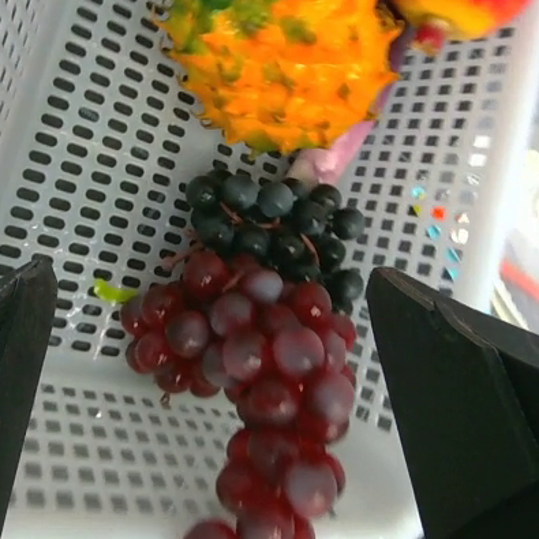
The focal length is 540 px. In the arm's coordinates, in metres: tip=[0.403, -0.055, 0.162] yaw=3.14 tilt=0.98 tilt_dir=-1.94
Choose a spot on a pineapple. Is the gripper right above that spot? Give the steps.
Pineapple: pixel (281, 33)
Where the gripper would land: (86, 252)
Error right in the image ≈ 0.050 m
Error up in the image ≈ 0.088 m
Image right, in the arm's axes = (cos(yaw), sin(yaw)) = (cos(3.14), sin(3.14)) = (-1.000, 0.002)
Image up, in the arm's axes = (-sin(yaw), cos(yaw)) = (-0.002, -1.000)
Move = error right × image right + error up × image up = 0.050 × (-1.000, 0.002) + 0.088 × (-0.002, -1.000) = (-0.050, -0.088) m
New position = tip + move = (0.403, -0.055) + (-0.050, -0.088) = (0.353, -0.143) m
Length of the move = √((-0.050)² + (-0.088)²) = 0.101 m
Lined up (within 0.02 m)? 0.101 ≥ 0.02, so no
